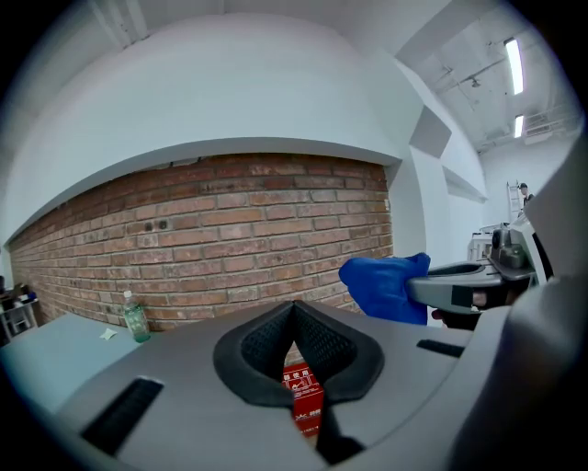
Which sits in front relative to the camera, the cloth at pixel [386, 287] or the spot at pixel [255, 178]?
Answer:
cloth at pixel [386, 287]
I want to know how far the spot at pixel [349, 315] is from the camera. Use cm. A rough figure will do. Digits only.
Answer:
8
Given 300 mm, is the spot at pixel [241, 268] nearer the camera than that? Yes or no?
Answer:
No
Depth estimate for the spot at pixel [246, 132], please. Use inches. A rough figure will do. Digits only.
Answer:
14
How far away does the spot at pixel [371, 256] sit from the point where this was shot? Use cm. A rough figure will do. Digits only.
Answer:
65
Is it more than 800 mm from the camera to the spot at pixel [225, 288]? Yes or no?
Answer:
No
